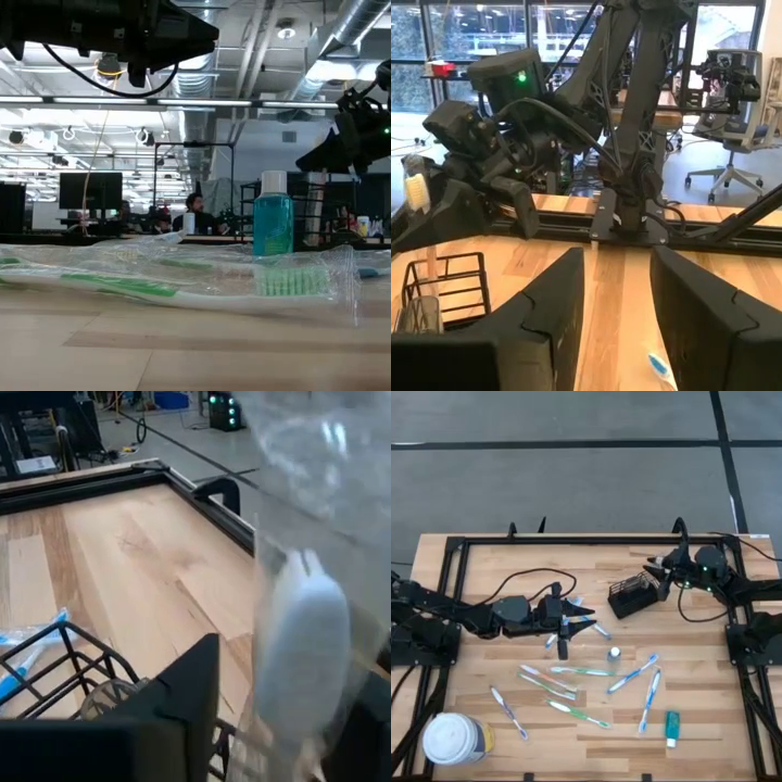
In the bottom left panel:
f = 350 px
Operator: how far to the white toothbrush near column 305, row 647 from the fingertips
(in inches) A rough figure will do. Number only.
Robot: 2
